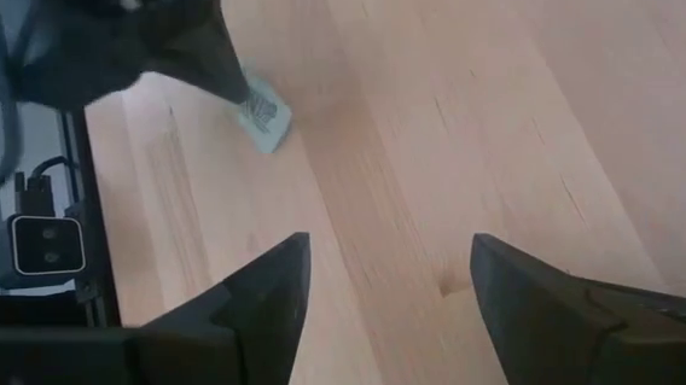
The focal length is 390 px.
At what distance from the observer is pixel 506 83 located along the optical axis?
0.679ft

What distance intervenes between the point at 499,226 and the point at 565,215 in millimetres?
31

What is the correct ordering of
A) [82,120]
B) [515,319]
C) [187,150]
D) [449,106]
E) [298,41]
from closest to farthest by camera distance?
[515,319], [449,106], [298,41], [187,150], [82,120]

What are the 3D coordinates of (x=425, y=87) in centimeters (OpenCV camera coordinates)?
(4.8, -6.0, 22.4)

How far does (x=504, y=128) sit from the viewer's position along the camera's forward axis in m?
0.204

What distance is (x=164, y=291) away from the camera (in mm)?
277

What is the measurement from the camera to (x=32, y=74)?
14.1cm

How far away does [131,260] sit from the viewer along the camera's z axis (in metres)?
0.294

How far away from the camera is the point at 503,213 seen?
0.199m

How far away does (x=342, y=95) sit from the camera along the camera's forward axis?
24.4cm

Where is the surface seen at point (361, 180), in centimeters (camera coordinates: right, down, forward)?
(1.1, -0.7, 23.2)

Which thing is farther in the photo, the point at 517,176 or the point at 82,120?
the point at 82,120

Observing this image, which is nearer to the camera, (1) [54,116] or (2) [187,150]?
(2) [187,150]

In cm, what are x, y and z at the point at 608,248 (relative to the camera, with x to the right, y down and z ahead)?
(12.4, 2.6, 17.9)

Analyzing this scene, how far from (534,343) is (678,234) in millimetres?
147

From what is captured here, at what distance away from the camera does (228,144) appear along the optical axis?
27.3 cm

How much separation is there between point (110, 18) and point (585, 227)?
218mm

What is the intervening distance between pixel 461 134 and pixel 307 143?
0.095 m

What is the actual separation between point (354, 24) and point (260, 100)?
0.079m

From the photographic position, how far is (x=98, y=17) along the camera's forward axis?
139 mm

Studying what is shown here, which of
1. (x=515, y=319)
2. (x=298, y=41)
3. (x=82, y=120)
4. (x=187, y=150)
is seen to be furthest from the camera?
(x=82, y=120)

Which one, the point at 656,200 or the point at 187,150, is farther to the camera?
the point at 187,150

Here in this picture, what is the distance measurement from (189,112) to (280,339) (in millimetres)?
249
